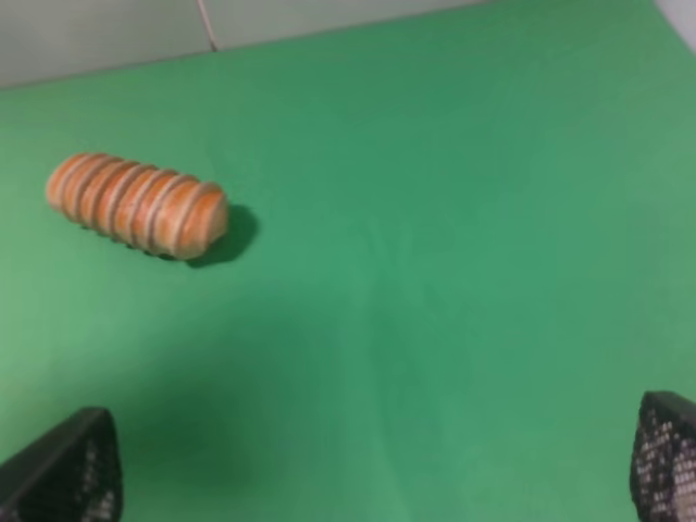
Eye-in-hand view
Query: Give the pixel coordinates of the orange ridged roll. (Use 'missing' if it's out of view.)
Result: <136, 206>
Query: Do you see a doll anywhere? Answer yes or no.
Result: no
